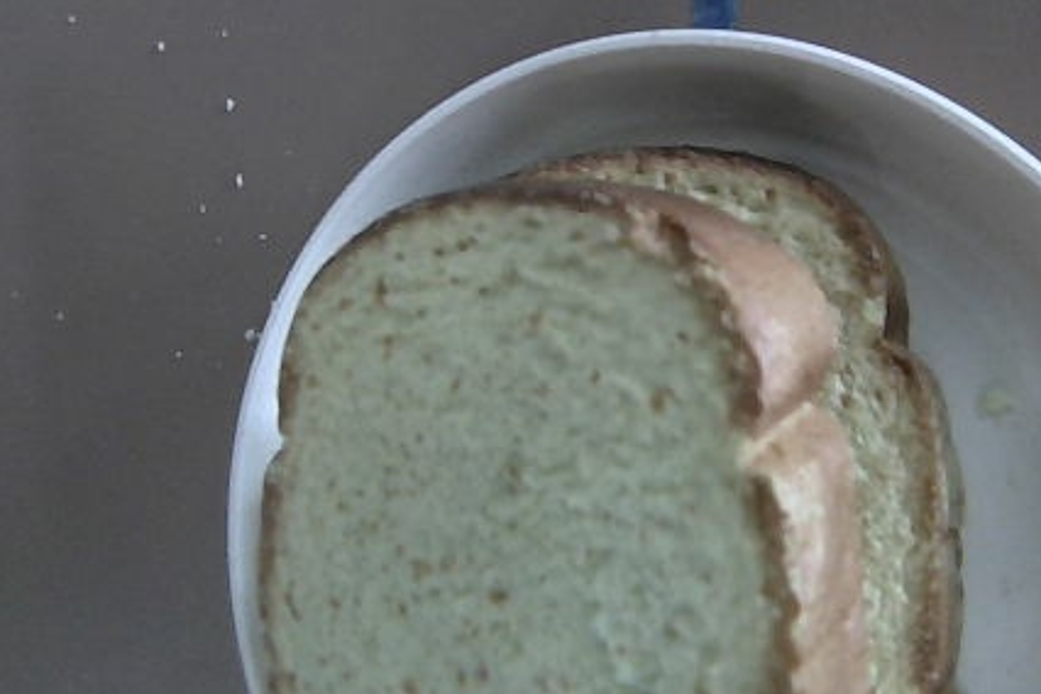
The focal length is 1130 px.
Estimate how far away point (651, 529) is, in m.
0.144
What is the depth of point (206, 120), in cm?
28.5
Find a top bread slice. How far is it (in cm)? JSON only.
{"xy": [560, 573], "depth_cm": 15.0}
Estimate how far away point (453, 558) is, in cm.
15.8
